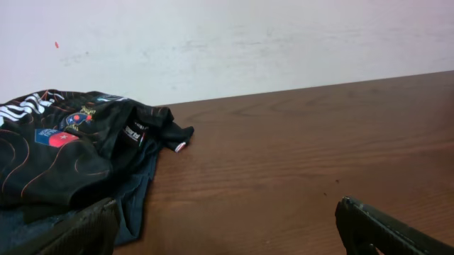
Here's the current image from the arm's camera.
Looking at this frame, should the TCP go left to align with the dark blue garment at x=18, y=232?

Yes.

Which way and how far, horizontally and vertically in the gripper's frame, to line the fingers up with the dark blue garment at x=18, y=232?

19.9 cm left, 11.2 cm down.

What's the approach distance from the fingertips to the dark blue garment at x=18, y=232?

7.9 cm.

